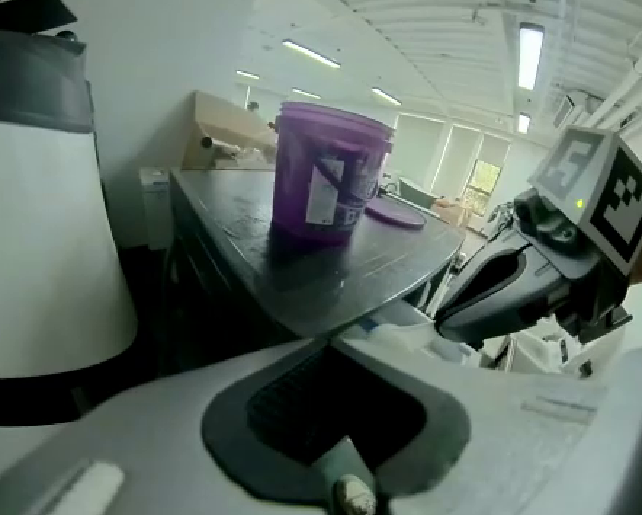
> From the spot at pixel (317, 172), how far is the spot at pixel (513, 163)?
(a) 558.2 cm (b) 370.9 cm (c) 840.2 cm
a
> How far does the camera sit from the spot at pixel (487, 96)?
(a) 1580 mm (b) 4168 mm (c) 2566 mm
c
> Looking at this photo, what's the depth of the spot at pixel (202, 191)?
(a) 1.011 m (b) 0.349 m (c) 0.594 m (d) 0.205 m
b
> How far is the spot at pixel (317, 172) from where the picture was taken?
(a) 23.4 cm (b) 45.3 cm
a
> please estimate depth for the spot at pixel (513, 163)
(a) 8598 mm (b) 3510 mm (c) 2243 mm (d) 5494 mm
b
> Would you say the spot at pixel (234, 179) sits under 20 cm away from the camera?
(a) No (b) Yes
a
